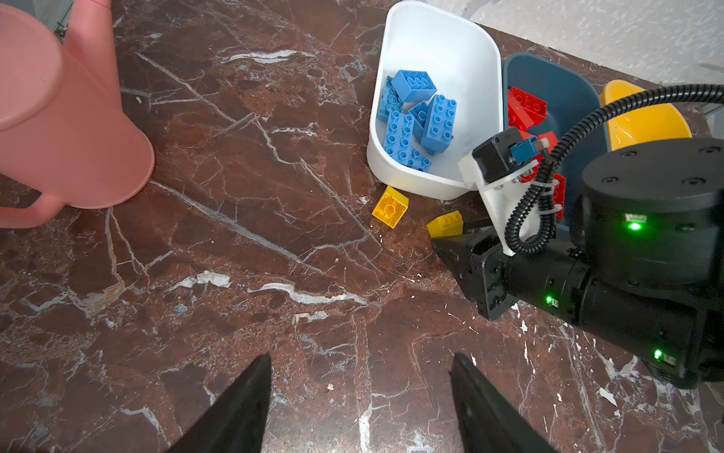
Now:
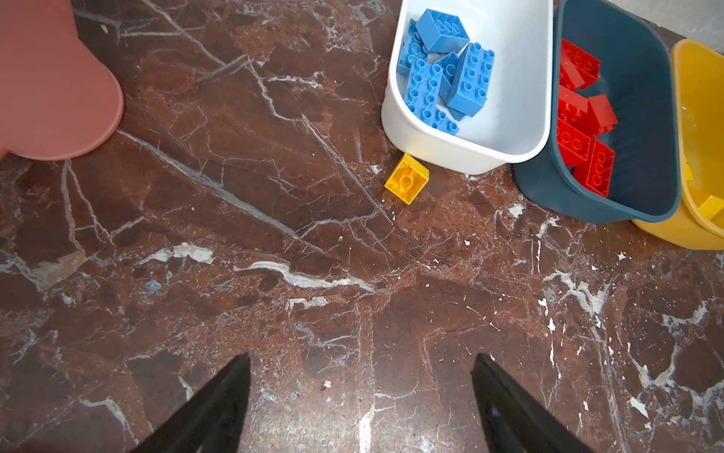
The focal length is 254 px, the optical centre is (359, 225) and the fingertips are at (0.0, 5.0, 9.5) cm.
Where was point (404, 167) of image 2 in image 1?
[387, 197]
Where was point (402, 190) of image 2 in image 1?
[387, 216]
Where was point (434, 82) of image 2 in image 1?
[408, 129]
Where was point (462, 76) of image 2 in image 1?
[431, 122]
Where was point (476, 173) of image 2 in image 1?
[448, 198]
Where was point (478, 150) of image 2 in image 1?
[444, 182]
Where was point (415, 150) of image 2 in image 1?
[396, 183]
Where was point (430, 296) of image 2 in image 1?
[416, 306]
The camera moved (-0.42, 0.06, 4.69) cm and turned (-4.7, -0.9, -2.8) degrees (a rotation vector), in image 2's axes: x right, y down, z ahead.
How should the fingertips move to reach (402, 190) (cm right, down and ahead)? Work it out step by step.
In image 1: (387, 216)
Lens distortion: small, but non-square pixels can throw off triangulation
Depth: about 26.0 cm
Right of the camera: about 4.4 cm
Down from the camera: about -3.4 cm
From the fingertips = (right, down, depth) - fingertips = (4.4, -3.4, 26.0) - (0.0, 5.0, 9.5) = (4.4, -8.4, 16.5) cm
If I closed now, would that point be between the fingertips? no
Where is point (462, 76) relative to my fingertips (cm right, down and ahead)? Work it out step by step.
In image 1: (431, 122)
Lens distortion: small
Without the rotation = (431, 122) rotated by (4.7, 0.9, 2.8) degrees = (444, 100)
Parallax in y = 100 - 76 = 24 px
Pixels from centre = 100 - 225 = -125 px
Depth = (focal length * move down - pixels from centre * move ahead) / parallax = (254 * 0.06 - (-125) * 4.69) / 24 = (15.24 - (-586.25)) / 24 = 601.49 / 24 = 25.1 cm
Right of the camera: about 10.2 cm
Down from the camera: about -13.9 cm
From the fingertips = (right, down, depth) - fingertips = (10.2, -13.9, 25.1) - (0.0, 5.0, 9.5) = (10.2, -18.9, 15.6) cm
If I closed now, would that point be between the fingertips? no
